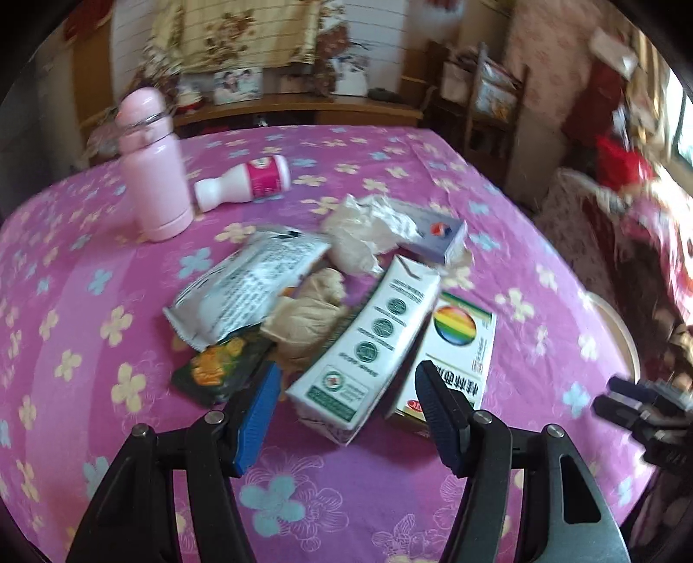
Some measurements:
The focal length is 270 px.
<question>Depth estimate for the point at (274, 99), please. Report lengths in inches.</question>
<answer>41 inches</answer>
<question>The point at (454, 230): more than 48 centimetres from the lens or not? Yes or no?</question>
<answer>no</answer>
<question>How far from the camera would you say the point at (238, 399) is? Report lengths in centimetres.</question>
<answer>8 centimetres</answer>
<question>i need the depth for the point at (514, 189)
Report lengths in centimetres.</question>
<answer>132 centimetres</answer>
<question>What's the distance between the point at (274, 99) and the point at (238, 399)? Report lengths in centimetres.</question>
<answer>144 centimetres</answer>
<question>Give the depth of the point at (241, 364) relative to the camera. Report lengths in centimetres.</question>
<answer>15 centimetres</answer>
